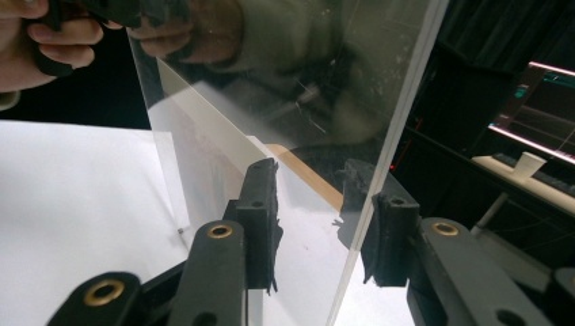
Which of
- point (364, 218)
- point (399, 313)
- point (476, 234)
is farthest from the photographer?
point (476, 234)

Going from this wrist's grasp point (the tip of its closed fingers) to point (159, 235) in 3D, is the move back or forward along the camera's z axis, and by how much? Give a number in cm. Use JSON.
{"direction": "forward", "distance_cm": 25.3}

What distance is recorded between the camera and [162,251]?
0.345m

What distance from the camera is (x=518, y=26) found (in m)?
1.752

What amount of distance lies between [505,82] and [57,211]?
192.8 cm

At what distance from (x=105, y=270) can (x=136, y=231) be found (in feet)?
0.214

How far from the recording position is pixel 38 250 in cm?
29.2

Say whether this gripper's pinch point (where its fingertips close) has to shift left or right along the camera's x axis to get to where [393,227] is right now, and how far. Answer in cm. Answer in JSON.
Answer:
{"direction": "right", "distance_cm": 2.0}

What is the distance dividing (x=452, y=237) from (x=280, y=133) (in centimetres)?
6.5

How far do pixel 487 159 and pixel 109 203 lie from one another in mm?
1408

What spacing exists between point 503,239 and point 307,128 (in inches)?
73.98

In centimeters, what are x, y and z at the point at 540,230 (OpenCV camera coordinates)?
(136.4, 36.3, 157.5)

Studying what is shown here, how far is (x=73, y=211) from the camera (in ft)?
1.144

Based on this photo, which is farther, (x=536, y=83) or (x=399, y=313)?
(x=536, y=83)

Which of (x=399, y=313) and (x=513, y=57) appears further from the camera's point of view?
(x=513, y=57)

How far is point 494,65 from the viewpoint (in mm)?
1845

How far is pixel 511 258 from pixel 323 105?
72.52 inches

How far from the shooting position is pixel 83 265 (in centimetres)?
29.5

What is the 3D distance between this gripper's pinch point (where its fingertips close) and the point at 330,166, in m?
0.024

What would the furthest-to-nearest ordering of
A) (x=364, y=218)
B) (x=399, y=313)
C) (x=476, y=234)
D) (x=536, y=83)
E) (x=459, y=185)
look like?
1. (x=459, y=185)
2. (x=476, y=234)
3. (x=536, y=83)
4. (x=399, y=313)
5. (x=364, y=218)

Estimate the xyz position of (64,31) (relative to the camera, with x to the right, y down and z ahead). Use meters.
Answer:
(-0.188, -0.111, 0.248)

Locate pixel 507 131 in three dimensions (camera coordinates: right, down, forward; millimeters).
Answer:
(1057, -151, 1400)

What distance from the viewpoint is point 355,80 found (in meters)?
0.077

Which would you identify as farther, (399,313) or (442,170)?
(442,170)

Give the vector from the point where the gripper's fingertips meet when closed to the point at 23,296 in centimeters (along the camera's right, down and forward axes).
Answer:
(-23.4, 10.8, 13.9)

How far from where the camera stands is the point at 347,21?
0.075m

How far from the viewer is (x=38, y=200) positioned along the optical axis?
34.4 cm
